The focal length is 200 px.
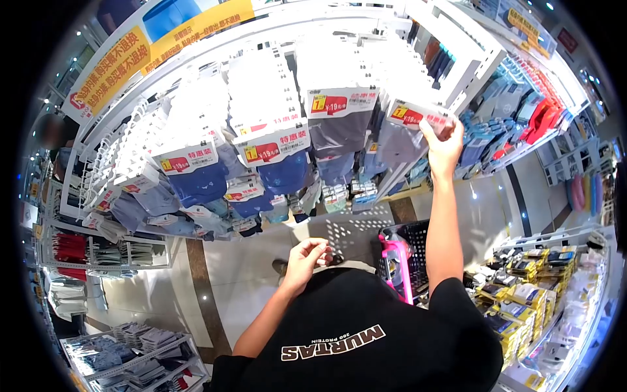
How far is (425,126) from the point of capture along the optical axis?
1.092 feet

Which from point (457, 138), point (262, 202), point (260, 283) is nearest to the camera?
point (457, 138)

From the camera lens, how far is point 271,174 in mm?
363

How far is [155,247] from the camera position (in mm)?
1660

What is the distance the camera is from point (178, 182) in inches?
12.63

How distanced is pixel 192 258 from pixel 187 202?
5.777ft

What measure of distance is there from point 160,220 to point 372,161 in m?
0.756

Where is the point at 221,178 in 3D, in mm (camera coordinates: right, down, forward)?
(-211, -62, 359)

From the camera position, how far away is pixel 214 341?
1480 millimetres

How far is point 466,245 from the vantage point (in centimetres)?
168.1

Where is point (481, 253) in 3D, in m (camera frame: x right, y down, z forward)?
(1.664, 0.475, 1.634)

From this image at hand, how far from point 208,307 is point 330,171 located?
184.7 centimetres

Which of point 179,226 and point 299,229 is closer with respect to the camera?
point 179,226

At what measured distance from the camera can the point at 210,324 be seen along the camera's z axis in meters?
1.516

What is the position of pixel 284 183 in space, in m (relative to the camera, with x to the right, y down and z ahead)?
(-0.082, -0.050, 0.387)

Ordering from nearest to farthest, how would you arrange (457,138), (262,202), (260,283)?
(457,138) → (262,202) → (260,283)

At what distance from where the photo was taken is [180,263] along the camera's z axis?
5.367ft

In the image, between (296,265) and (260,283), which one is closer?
(296,265)

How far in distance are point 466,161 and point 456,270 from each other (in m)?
0.558

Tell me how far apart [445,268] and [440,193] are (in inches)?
6.45

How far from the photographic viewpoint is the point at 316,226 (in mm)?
1609

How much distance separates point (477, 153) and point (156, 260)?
108.44 inches

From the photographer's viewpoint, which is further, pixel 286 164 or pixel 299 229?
pixel 299 229
